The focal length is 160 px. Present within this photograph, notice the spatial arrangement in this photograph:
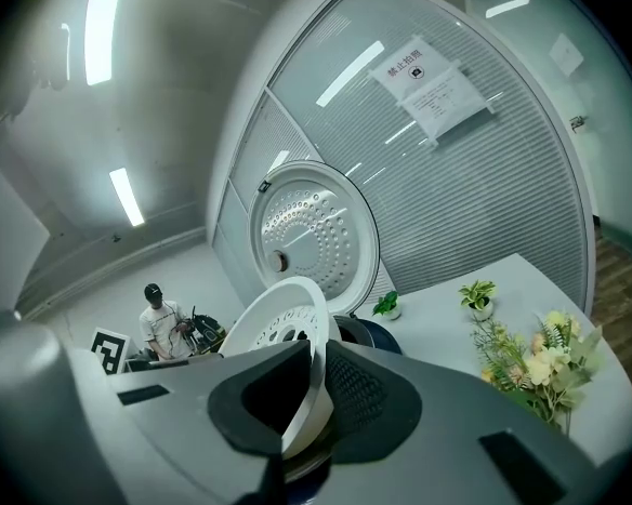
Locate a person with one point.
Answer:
(161, 320)

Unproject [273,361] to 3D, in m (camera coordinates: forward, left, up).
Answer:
(0.069, 0.021, -0.054)

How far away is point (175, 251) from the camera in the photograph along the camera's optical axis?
2.90 m

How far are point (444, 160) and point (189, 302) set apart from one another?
407.3cm

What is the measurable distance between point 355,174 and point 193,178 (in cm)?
319.1

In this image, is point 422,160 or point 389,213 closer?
point 422,160

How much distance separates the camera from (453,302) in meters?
0.40

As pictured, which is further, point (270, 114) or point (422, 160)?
point (270, 114)

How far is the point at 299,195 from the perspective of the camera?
25.6 centimetres

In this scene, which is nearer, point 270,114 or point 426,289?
point 426,289

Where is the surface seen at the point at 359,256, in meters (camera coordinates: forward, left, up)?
(0.223, -0.061, -0.006)

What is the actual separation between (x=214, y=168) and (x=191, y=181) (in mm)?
1013

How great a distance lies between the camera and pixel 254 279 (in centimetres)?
235.3

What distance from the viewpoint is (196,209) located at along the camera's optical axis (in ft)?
10.05

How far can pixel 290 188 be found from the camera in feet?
0.86

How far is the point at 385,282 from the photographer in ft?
3.24

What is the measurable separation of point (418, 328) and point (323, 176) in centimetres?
46.9

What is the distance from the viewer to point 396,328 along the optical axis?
465 mm
